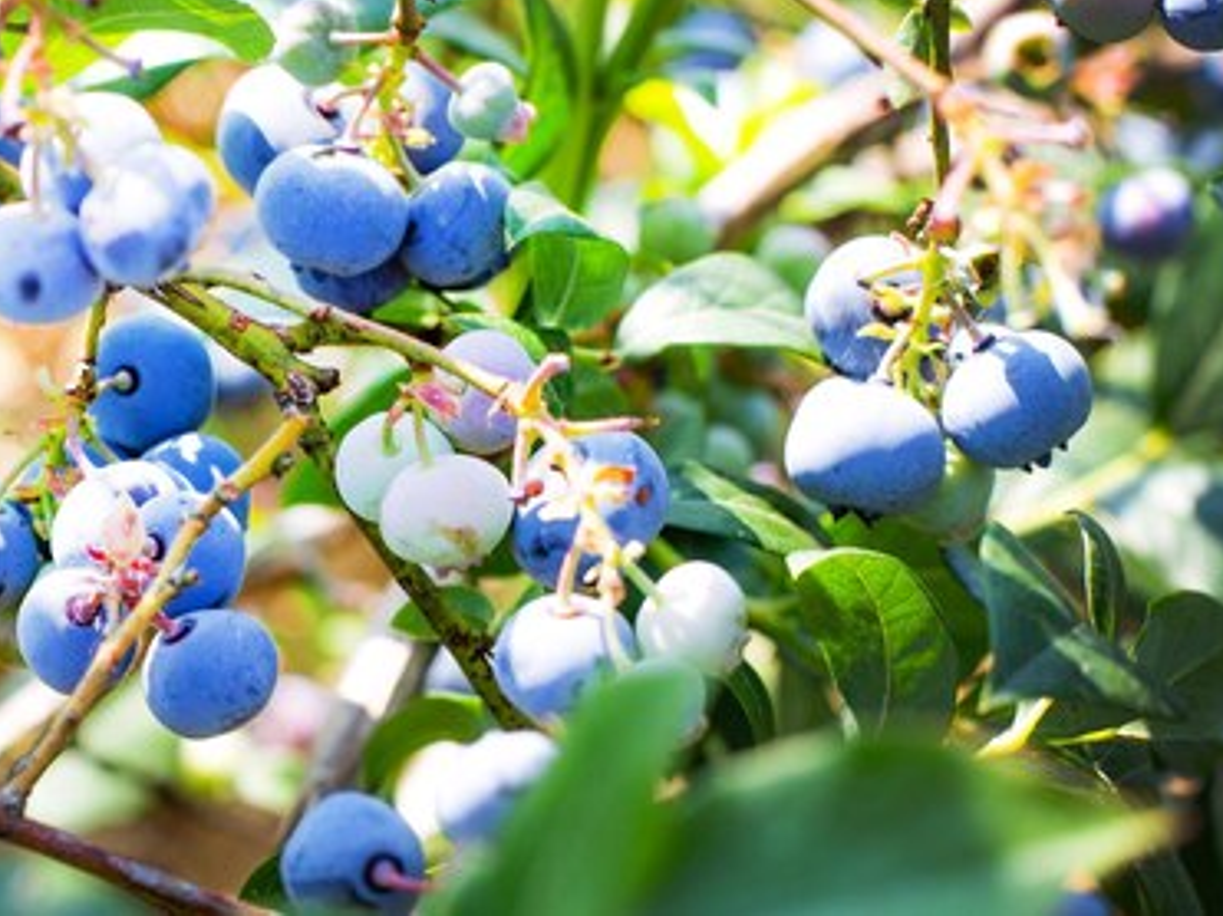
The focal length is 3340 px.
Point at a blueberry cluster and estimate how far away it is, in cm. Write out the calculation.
Location: (113, 538)
Edges: (100, 334), (186, 736)
Apparent span = sqrt((186 - 100)**2 + (736 - 334)**2) = 411 px
Actual span ~ 3.8 cm
Distance = focal length * actual span / apparent span = 3340 * 3.8 / 411 = 30.9 cm
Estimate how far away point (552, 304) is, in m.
0.367
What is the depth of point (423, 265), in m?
0.334
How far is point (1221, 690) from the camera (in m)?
0.324
